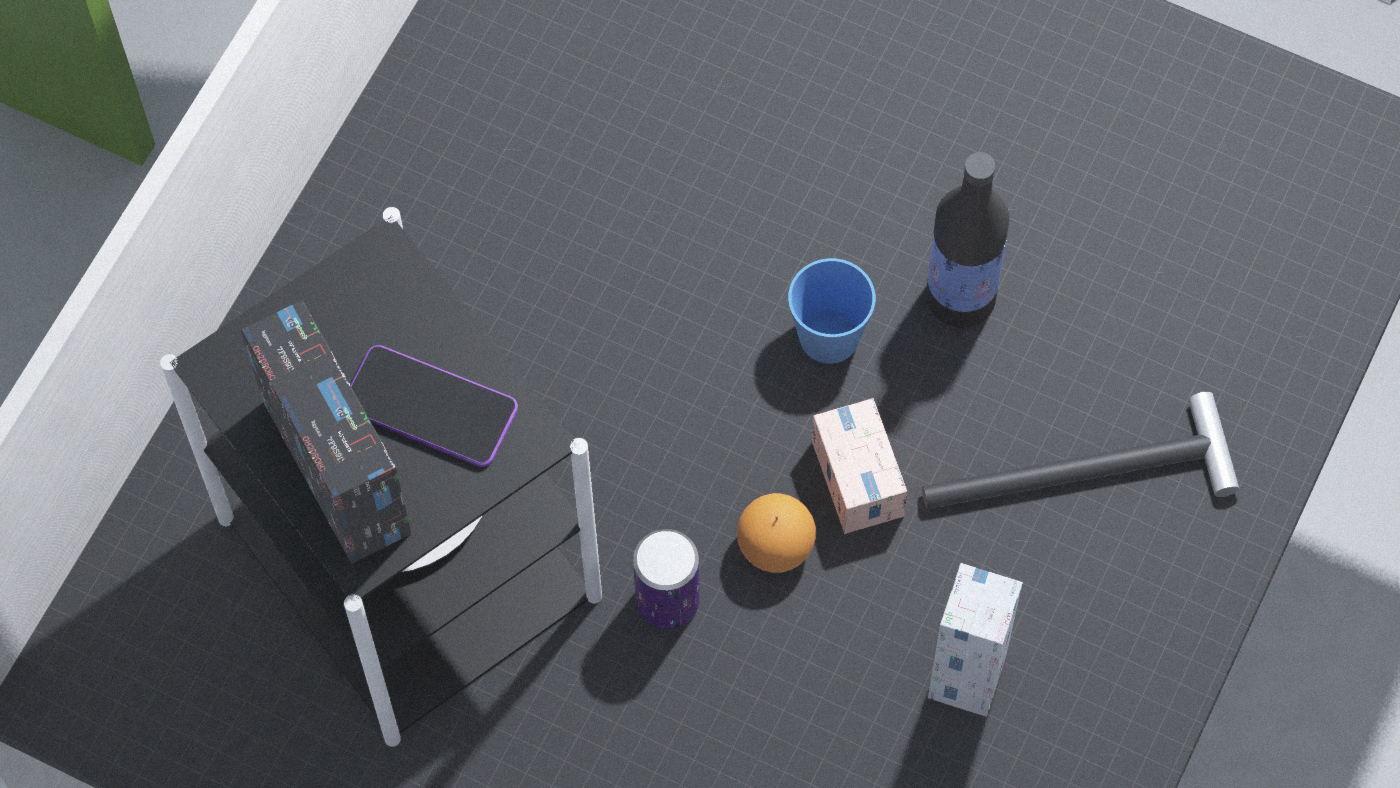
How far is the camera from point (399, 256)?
321.7cm

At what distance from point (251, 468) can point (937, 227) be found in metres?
0.778

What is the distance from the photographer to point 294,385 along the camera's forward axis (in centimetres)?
298.7

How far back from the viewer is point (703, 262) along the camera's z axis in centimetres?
365.4

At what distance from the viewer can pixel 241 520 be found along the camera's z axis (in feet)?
11.580

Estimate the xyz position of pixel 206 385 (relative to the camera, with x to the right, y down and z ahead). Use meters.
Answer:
(-0.463, -0.008, 3.163)

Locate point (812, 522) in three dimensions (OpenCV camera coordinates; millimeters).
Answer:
(116, 132, 3472)

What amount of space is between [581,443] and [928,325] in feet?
2.013

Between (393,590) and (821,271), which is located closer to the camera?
(393,590)

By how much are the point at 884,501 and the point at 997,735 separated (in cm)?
26.6

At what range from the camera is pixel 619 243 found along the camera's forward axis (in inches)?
144.26

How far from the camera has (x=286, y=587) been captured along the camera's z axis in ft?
11.479

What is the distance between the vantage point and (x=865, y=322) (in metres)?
3.516

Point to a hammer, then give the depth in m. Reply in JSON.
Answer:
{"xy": [1105, 464], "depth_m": 3.528}

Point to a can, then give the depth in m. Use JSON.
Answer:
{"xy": [666, 578], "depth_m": 3.376}

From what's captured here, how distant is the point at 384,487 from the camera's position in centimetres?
298.0

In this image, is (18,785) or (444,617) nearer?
(444,617)

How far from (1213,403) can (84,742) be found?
4.022ft
